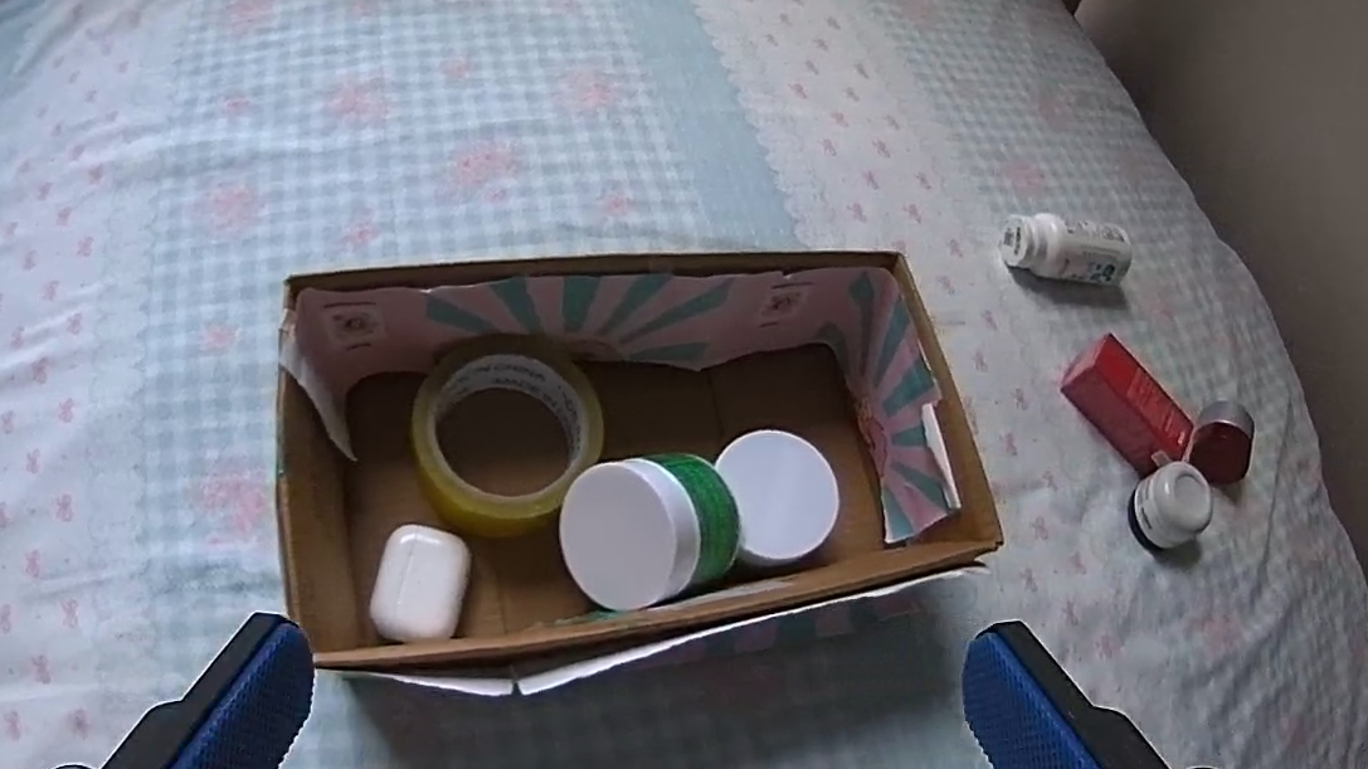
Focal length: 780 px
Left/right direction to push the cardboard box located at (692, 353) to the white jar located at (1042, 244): right.
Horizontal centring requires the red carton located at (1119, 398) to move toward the left.
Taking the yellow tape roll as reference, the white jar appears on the right side in the photo.
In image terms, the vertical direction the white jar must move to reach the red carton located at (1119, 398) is down.
